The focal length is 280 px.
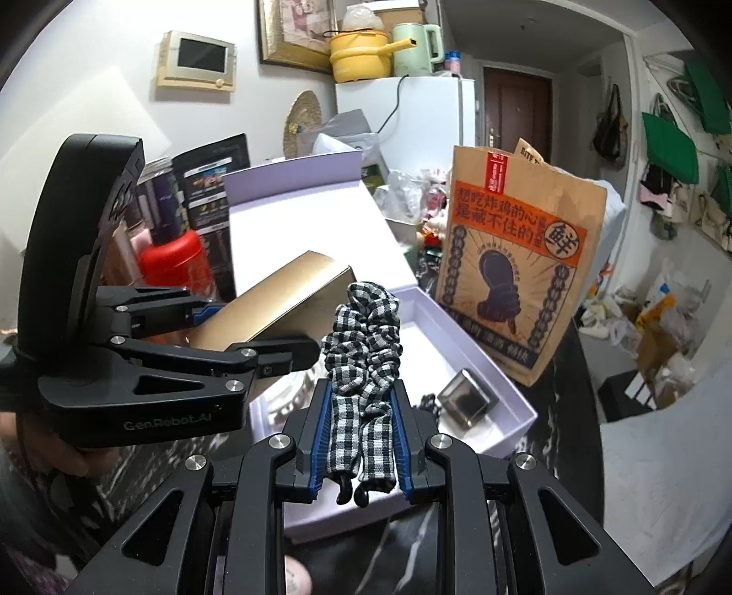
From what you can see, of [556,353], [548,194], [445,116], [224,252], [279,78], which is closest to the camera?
[548,194]

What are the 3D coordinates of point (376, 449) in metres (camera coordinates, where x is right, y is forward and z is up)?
(0.006, 0.092, -0.049)

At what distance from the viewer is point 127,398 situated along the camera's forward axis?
0.062 metres

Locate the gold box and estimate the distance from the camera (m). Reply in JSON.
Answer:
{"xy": [284, 292], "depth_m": 0.149}

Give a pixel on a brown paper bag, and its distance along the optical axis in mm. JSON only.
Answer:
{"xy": [516, 256], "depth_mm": 234}

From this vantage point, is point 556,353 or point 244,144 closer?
point 556,353

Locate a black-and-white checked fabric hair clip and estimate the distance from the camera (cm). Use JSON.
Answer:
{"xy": [361, 330], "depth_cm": 12.6}

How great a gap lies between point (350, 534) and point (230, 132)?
0.821 meters

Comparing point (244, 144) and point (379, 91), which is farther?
point (379, 91)

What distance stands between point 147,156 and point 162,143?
0.142ft

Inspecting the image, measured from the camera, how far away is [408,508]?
0.191 m

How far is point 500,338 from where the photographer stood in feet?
0.923

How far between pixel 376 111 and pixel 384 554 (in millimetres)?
1111

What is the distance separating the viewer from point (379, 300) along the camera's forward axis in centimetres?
12.9

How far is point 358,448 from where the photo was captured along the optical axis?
0.308ft

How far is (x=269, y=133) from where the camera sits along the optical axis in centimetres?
69.6

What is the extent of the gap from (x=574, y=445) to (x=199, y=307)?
1.167 feet

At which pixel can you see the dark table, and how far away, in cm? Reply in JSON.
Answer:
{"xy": [411, 539], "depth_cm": 16.8}

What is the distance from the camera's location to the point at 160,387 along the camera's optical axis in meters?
0.079

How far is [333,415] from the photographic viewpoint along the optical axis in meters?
0.103

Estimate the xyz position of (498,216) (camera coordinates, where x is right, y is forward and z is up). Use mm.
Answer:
(129, 229, 90)
